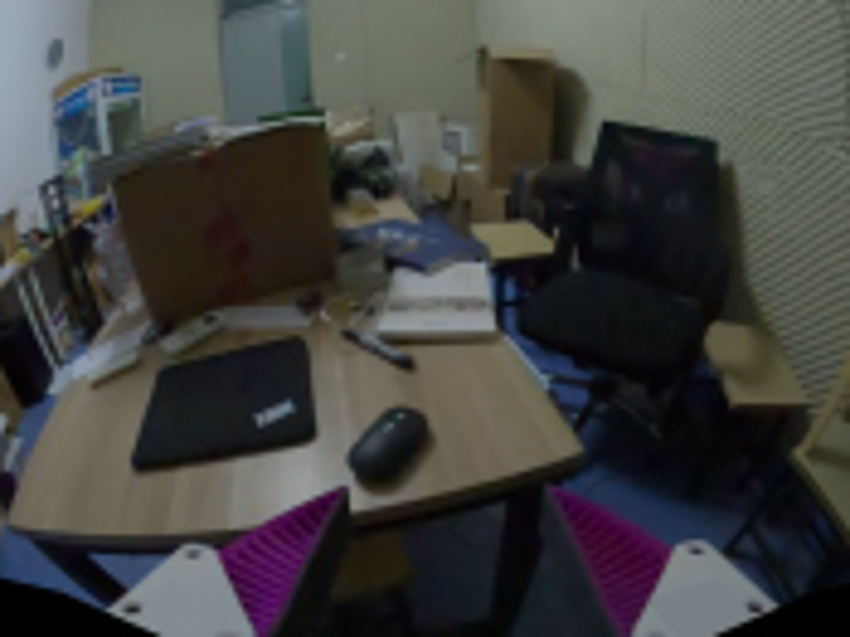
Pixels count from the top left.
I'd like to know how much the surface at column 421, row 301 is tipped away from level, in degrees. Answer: 1
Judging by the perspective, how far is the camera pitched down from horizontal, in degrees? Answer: 31
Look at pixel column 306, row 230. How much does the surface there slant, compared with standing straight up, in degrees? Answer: 1
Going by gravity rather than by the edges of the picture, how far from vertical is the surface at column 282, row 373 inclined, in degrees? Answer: 88
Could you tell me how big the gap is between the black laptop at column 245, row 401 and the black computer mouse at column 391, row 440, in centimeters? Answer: 7
